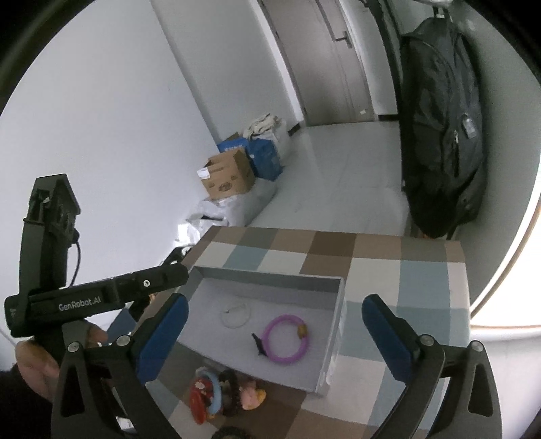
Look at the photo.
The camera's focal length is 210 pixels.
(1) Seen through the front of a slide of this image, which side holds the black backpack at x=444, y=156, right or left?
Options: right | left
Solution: right
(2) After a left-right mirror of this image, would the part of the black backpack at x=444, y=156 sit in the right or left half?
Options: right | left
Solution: left
